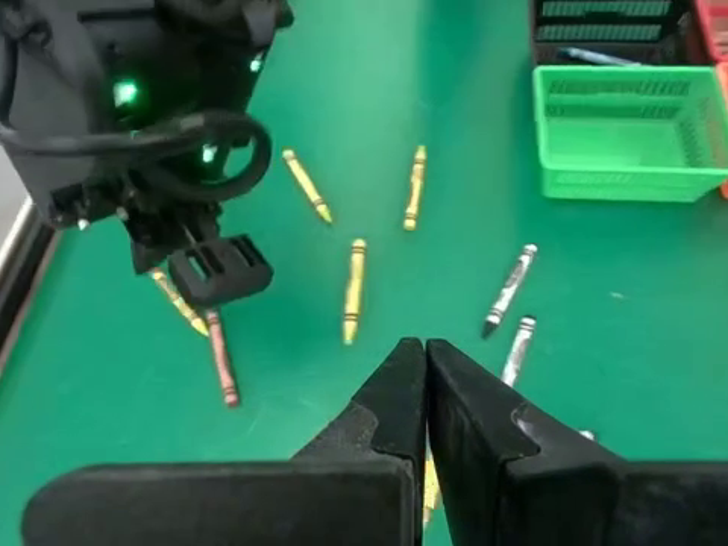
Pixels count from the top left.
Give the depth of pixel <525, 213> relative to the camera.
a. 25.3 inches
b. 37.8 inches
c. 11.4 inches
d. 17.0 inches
d.
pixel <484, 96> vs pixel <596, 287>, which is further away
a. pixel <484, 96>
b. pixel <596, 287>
a.
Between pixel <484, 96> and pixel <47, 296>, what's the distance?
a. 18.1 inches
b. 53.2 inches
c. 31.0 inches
a.
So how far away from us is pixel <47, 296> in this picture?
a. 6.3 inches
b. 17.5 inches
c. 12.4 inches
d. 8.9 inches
b.
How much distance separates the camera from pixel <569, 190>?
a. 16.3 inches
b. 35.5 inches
a.
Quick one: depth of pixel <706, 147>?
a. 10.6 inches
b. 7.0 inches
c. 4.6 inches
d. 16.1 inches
d.
